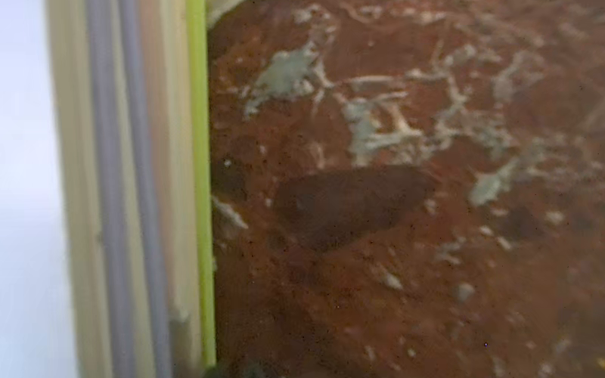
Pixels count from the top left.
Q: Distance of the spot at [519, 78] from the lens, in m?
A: Roughly 0.088 m
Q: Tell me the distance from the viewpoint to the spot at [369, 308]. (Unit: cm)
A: Roughly 10.8 cm
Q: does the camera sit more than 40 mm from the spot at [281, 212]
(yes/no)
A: Yes
